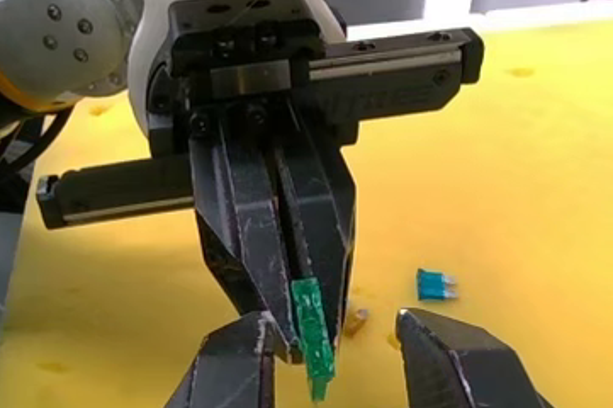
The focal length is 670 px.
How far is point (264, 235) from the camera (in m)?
0.120
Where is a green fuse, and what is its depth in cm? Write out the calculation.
Location: (318, 351)
Endpoints: (302, 279), (325, 390)
Size in pixels = √((325 - 302)² + (390 - 279)²) = 113 px
Physical size ≈ 1.8 cm
Depth = focal length · physical size / size in pixels = 670 · 1.8 / 113 = 10.7 cm
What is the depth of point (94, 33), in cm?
24.5
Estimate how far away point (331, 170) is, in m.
0.137
